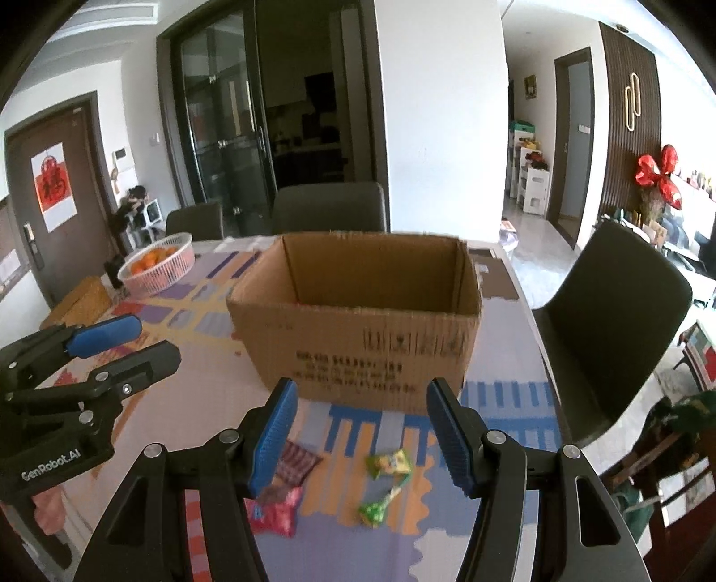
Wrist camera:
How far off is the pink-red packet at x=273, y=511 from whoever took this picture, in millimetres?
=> 199
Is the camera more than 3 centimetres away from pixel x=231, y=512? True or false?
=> True.
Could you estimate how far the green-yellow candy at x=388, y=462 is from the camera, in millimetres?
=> 237
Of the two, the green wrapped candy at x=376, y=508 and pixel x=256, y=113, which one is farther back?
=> pixel x=256, y=113
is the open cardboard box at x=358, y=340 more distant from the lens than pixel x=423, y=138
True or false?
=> False.
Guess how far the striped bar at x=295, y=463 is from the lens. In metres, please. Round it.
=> 0.25
